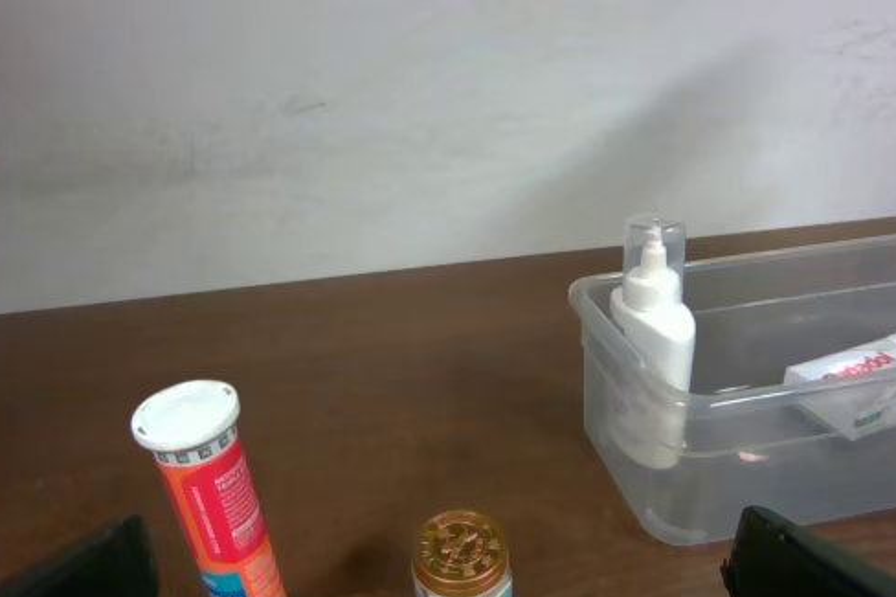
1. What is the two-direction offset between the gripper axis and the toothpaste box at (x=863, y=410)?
181 mm right and 71 mm down.
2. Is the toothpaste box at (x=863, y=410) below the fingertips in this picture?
No.
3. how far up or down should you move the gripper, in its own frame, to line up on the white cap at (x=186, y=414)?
38 mm down.
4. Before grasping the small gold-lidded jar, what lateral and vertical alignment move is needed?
6 mm right and 114 mm down.
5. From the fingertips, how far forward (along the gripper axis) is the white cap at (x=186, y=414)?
93 mm.
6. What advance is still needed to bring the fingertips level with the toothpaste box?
145 mm.
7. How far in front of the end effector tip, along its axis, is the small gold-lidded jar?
107 mm.
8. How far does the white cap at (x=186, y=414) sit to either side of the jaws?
85 mm left.
